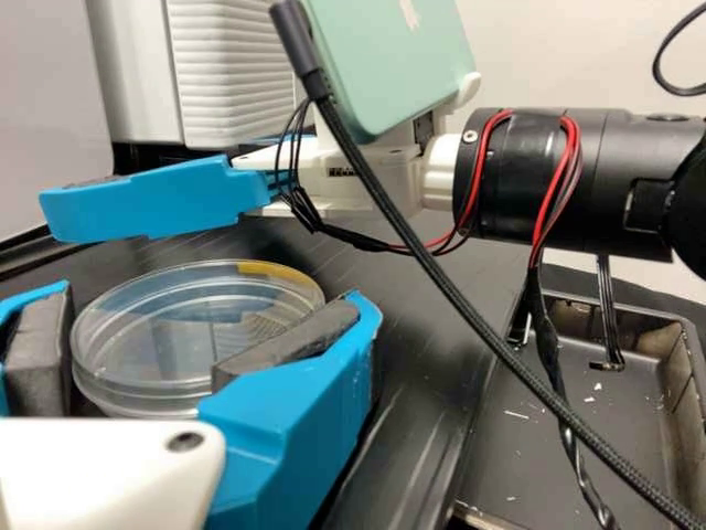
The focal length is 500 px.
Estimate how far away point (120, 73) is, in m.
0.362
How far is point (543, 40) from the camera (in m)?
0.510
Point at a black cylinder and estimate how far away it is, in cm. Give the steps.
Pixel: (613, 214)
Edge pixels: (576, 248), (592, 110)
Span in pixels = sqrt((592 - 576)^2 + (248 - 110)^2) = 139 px
Actual span ≈ 4.9 cm
Depth = focal length * actual span / span in pixels = 500 * 4.9 / 139 = 17.6 cm
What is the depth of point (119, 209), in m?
0.231
